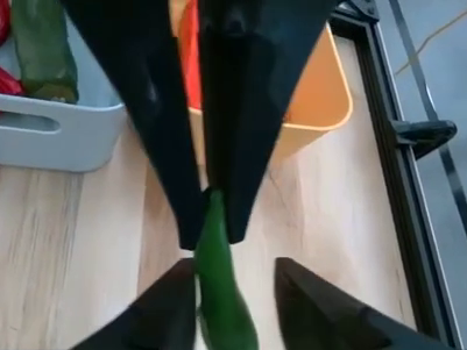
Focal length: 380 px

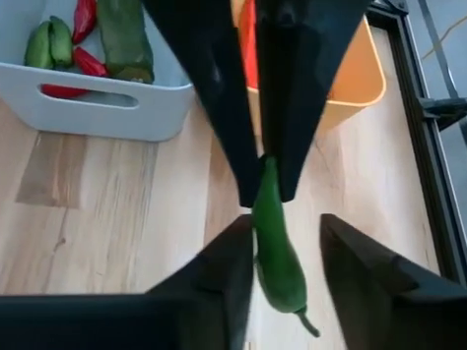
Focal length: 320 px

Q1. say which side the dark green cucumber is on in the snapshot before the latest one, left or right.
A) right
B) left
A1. B) left

